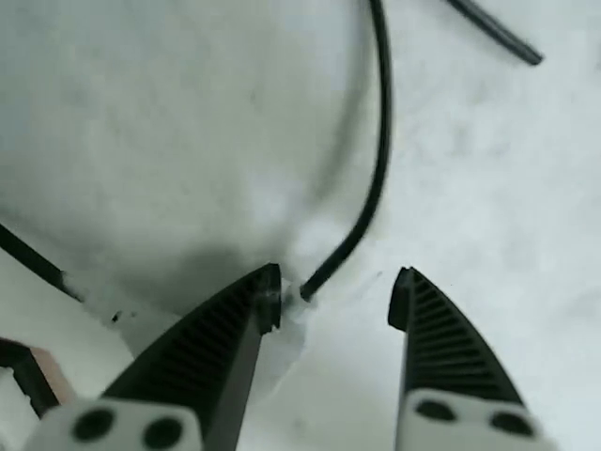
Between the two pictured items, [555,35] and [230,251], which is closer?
[555,35]

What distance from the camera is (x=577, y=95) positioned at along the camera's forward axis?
0.11m

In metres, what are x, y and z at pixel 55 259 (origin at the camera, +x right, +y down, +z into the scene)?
(-0.079, 0.013, 0.142)

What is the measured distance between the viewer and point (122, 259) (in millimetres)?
141

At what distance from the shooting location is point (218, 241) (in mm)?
137

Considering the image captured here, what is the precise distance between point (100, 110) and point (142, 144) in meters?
0.01

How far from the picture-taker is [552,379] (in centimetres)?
16.5

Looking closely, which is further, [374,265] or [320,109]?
[374,265]

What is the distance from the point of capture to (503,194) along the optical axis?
127 millimetres

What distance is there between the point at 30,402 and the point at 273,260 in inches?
4.29

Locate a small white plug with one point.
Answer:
(286,320)

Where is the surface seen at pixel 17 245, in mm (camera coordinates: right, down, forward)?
(-84, 8, 130)

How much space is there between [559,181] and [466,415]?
0.271ft

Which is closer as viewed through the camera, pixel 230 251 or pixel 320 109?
pixel 320 109

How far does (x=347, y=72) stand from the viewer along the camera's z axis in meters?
0.11

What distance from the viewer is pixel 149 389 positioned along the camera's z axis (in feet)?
0.27

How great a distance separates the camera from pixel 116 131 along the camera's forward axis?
120 millimetres

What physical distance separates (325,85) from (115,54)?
5.5 cm
